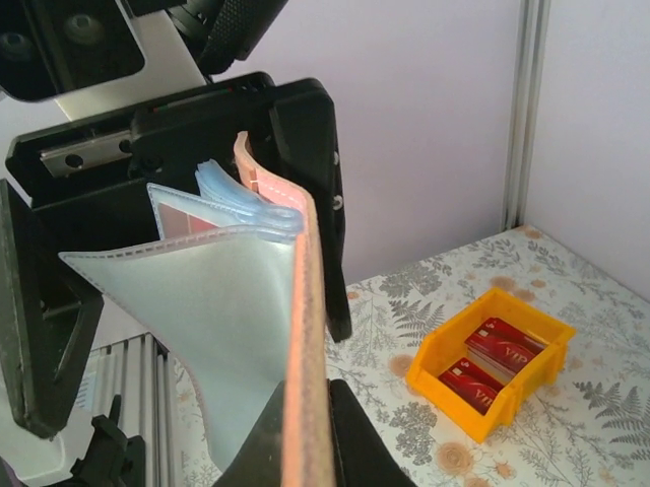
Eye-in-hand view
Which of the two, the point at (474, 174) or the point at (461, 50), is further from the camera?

The point at (474, 174).

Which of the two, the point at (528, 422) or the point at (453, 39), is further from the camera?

The point at (453, 39).

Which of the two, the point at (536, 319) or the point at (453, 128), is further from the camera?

The point at (453, 128).

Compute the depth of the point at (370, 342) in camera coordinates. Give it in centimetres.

Approximately 67.3 cm.

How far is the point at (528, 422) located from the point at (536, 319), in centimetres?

Approximately 12.9 cm.

